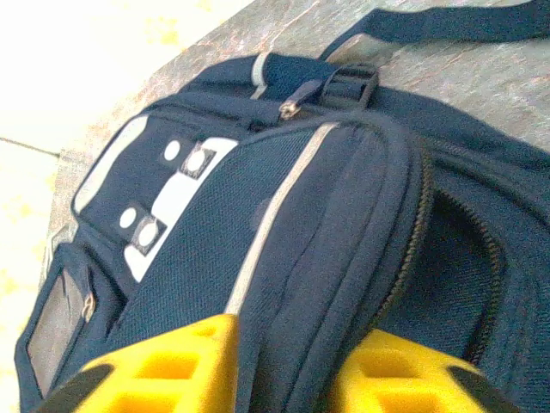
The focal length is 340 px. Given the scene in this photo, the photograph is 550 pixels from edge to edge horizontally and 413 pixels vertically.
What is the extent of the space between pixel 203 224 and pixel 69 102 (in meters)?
0.531

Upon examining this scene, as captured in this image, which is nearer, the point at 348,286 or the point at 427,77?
the point at 348,286

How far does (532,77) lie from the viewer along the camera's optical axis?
0.640 feet

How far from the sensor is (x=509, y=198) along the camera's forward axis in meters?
0.133

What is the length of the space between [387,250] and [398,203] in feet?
0.033

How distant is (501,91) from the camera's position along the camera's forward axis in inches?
8.00

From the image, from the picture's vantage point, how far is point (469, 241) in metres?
0.121

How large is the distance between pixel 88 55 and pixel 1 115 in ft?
0.867

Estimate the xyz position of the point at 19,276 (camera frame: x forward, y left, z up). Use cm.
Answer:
(60.8, 47.4, -13.3)

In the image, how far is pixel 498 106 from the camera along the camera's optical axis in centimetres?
20.3

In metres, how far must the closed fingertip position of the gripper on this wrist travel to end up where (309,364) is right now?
0.028

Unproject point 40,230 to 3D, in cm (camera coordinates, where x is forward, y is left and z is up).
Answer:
(65.1, 46.5, -5.2)

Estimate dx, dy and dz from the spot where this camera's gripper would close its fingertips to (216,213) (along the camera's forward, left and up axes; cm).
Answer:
(7.9, 3.2, 3.0)

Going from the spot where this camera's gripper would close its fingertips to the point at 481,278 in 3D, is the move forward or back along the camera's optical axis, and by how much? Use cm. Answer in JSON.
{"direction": "forward", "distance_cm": 2.3}

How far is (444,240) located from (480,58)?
0.510 ft

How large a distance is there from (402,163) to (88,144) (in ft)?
2.022

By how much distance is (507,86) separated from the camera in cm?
20.2

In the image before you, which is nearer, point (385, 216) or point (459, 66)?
point (385, 216)

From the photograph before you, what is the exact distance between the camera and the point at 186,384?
0.059 meters

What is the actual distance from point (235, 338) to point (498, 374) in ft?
0.271

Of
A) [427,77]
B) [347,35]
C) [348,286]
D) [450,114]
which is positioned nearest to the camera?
[348,286]

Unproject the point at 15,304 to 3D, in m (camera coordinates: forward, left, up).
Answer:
(0.595, 0.470, -0.180)

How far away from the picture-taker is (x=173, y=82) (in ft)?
1.455

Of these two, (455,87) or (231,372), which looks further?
(455,87)

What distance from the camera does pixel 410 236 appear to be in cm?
6.8

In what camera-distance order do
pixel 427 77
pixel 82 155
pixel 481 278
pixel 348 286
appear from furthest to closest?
1. pixel 82 155
2. pixel 427 77
3. pixel 481 278
4. pixel 348 286

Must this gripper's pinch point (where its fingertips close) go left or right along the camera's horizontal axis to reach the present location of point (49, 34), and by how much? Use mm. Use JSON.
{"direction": "left", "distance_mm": 295}
